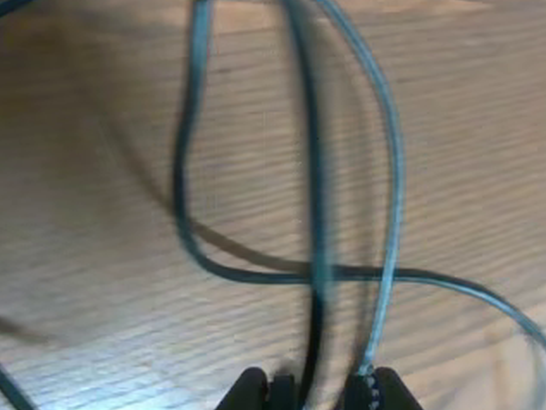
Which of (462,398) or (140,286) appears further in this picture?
(462,398)

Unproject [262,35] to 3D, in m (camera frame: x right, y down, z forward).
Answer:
(-0.004, -0.072, 0.240)

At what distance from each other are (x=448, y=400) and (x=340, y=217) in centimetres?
10.1

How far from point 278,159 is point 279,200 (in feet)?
0.06

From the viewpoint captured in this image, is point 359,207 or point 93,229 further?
point 359,207

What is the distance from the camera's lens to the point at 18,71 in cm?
20.3

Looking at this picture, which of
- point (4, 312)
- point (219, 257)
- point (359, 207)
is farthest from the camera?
point (359, 207)

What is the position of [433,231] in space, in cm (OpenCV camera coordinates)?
(7.7, 1.3, 26.2)

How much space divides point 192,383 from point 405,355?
0.10 meters

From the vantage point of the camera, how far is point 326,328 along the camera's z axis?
0.24 m

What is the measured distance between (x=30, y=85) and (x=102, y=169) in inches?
1.49

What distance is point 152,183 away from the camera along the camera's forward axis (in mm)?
216

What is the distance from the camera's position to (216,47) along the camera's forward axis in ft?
0.76

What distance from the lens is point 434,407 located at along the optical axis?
25.2 cm

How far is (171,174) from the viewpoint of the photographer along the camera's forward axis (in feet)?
0.72

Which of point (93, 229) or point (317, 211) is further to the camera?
point (317, 211)

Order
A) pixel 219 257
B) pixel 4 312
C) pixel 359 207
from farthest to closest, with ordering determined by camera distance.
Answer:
pixel 359 207
pixel 219 257
pixel 4 312

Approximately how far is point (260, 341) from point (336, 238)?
54 millimetres

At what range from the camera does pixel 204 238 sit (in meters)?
0.22

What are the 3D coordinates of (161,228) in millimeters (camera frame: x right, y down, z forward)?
(-41, 9, 215)

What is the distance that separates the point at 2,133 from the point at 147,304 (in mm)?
77

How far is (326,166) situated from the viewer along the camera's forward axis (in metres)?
0.24

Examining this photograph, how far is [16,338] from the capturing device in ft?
0.63
